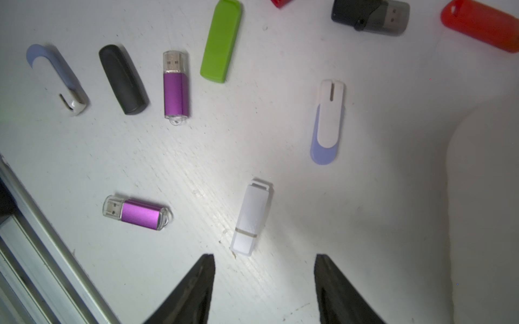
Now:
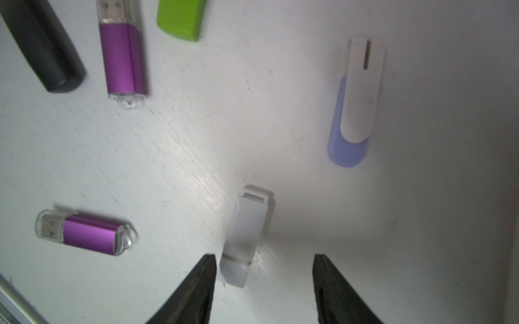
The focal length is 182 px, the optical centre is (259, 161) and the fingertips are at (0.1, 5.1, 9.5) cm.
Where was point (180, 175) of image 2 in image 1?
[207, 171]
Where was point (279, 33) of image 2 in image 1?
[276, 78]
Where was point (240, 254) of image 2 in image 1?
[249, 228]
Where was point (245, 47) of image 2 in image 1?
[255, 87]
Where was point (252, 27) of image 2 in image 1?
[259, 74]
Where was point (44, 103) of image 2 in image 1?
[119, 121]
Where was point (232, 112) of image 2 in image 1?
[245, 128]
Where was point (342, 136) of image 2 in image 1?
[318, 143]
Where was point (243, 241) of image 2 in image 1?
[251, 219]
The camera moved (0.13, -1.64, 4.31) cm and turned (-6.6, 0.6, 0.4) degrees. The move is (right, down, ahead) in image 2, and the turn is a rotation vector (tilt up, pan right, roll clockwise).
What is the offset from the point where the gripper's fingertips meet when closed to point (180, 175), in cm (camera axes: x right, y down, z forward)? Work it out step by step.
In image 1: (207, 171)
Lens distortion: small
Without the rotation = (207, 171) rotated by (6.6, -0.6, -0.4) degrees = (205, 150)
Parallax in x = 205 − 180 = 25 px
Pixels from centre = 205 − 259 = -54 px
Depth = (focal length × move right − pixels from centre × move ahead) ÷ parallax = (182 × 0.13 − (-54) × 4.31) ÷ 25 = (23.66 − (-232.74)) ÷ 25 = 256.4 ÷ 25 = 10.3 cm
Right of the camera = (x − centre x) × depth ÷ focal length = (180 − 259) × 10.3 ÷ 182 = -4.5 cm
Down from the camera = (y − centre y) × depth ÷ focal length = (175 − 161) × 10.3 ÷ 182 = 0.8 cm
Offset = (right, down, depth) − fingertips = (-4.5, 0.8, 10.3) − (0.1, 5.1, 9.5) = (-4.6, -4.3, 0.8) cm
Between the fingers? no
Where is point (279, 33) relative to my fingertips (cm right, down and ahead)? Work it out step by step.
In image 1: (276, 78)
Lens distortion: small, but non-square pixels can throw off triangulation
Depth ≈ 8.9 cm
Right of the camera ≈ 0.9 cm
Down from the camera ≈ -5.9 cm
Offset = (right, down, depth) − fingertips = (0.9, -5.9, 8.9) − (0.1, 5.1, 9.5) = (0.8, -11.0, -0.6) cm
Between the fingers? no
